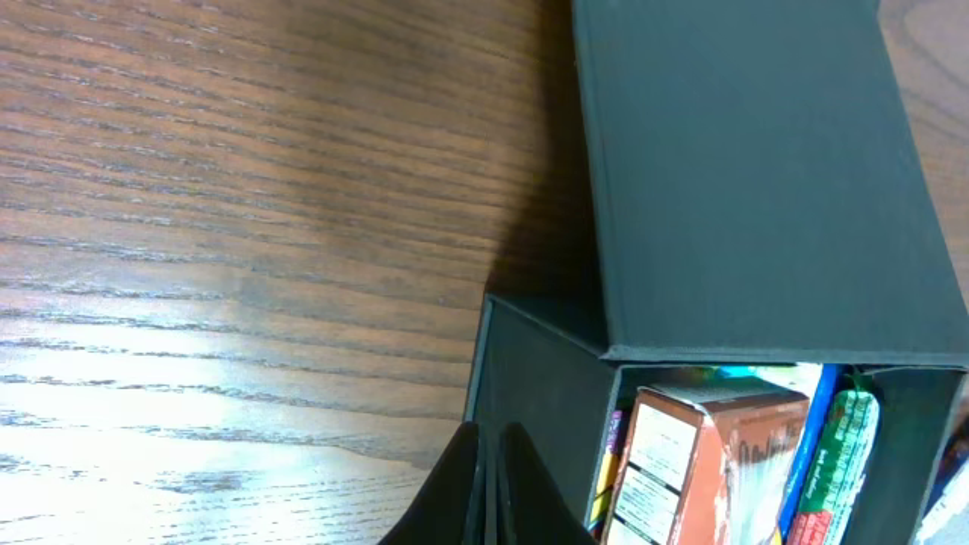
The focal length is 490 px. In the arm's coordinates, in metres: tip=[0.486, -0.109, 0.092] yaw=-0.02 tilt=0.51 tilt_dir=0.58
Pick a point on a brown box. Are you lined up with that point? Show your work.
Brown box: pixel (715, 429)
Spot straight below the gripper: (372, 320)
Gap right in the picture ~ 0.077 m
Gap up in the picture ~ -0.017 m
Picture right, in the arm's axes = (cos(yaw), sin(yaw)) = (cos(-0.02), sin(-0.02)) = (1.000, -0.020)
Picture up, in the arm's axes = (-sin(yaw), cos(yaw)) = (0.020, 1.000)
Move = gap right * picture right + gap up * picture up = 0.077 * (1.000, -0.020) + (-0.017) * (0.020, 1.000) = (0.077, -0.019) m
New position = tip + move = (0.486, -0.109) + (0.077, -0.019) = (0.563, -0.128) m
Length of the move = sqrt(0.077**2 + (-0.019)**2) = 0.079 m
Lined up (within 0.02 m)? 0.079 >= 0.02, so no
